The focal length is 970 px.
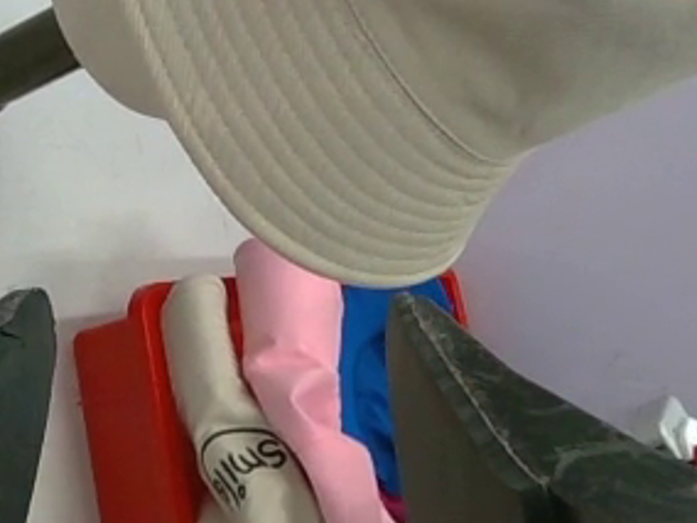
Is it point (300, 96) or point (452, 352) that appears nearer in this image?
point (452, 352)

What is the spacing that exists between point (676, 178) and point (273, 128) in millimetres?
639

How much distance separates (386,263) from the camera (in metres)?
0.30

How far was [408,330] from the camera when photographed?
12.9cm

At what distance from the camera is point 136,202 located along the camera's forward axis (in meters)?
0.66

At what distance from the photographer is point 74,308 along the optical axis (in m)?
0.59

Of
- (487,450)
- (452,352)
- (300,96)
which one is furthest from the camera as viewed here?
(300,96)

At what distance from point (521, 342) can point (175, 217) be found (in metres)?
0.37

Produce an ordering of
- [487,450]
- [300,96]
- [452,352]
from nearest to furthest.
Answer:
[487,450], [452,352], [300,96]

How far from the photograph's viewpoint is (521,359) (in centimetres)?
90.8

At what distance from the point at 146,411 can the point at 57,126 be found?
20.4 cm

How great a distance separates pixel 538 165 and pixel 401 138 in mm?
637

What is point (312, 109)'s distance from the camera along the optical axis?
26.2cm

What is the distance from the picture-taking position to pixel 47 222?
0.58 meters

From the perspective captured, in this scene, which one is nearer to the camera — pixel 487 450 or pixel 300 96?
pixel 487 450

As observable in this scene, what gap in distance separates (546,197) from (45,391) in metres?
0.78

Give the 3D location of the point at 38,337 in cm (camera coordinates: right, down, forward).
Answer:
(-4.5, 1.1, 13.7)

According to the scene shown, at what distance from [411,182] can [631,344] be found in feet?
2.05

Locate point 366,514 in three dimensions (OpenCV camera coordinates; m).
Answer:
(0.008, 0.127, 0.499)

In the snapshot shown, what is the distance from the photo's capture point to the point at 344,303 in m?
0.74

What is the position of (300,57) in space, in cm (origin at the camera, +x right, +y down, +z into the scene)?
(-1.3, -5.5, 25.6)

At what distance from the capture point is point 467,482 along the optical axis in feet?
0.31
